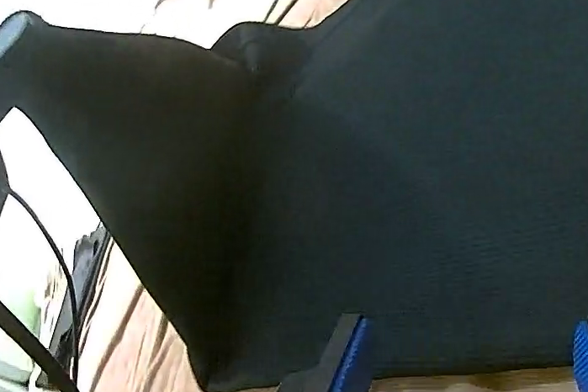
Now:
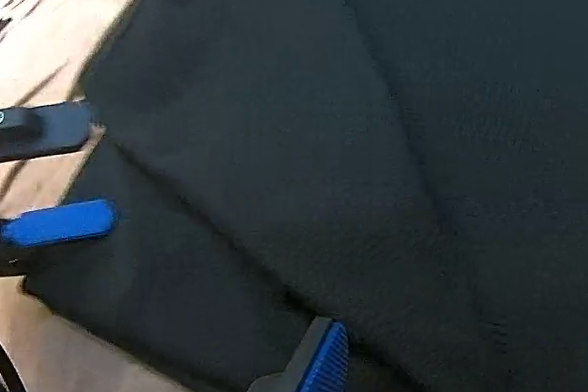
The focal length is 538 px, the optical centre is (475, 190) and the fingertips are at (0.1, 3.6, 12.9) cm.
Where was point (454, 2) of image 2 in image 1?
[447, 21]
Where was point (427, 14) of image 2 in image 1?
[430, 41]
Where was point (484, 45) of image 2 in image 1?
[479, 40]
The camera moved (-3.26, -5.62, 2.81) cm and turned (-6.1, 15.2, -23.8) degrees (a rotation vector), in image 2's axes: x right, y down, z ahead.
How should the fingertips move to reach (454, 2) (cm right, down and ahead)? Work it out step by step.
Match in image 1: (447, 21)
Lens distortion: small
Corrected for the turn = (447, 21) rotated by (6.1, -15.2, 23.8) degrees = (389, -77)
Disparity in y = -77 - 2 = -79 px
Pixels from centre = -77 - 190 = -267 px
Depth = (focal length * move down - pixels from centre * move ahead) / disparity = (538 * (-5.62) - (-267) * 2.81) / (-79) = (-3023.56 - (-750.27)) / (-79) = -2273.29 / (-79) = 28.8 cm
Right of the camera: about -1.1 cm
Down from the camera: about -10.5 cm
From the fingertips = (right, down, depth) - fingertips = (-1.1, -10.5, 28.8) - (0.1, 3.6, 12.9) = (-1.2, -14.1, 15.9) cm
Between the fingers? no
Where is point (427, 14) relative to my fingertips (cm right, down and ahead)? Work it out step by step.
Match in image 1: (430, 41)
Lens distortion: small
Corrected for the turn = (430, 41) rotated by (6.1, -15.2, 23.8) degrees = (363, -66)
Disparity in y = -66 - 14 = -80 px
Pixels from centre = -66 - 190 = -256 px
Depth = (focal length * move down - pixels from centre * move ahead) / disparity = (538 * (-5.62) - (-256) * 2.81) / (-80) = (-3023.56 - (-719.36)) / (-80) = -2304.2 / (-80) = 28.8 cm
Right of the camera: about -2.7 cm
Down from the camera: about -9.8 cm
From the fingertips = (right, down, depth) - fingertips = (-2.7, -9.8, 28.8) - (0.1, 3.6, 12.9) = (-2.8, -13.4, 15.9) cm
Between the fingers? no
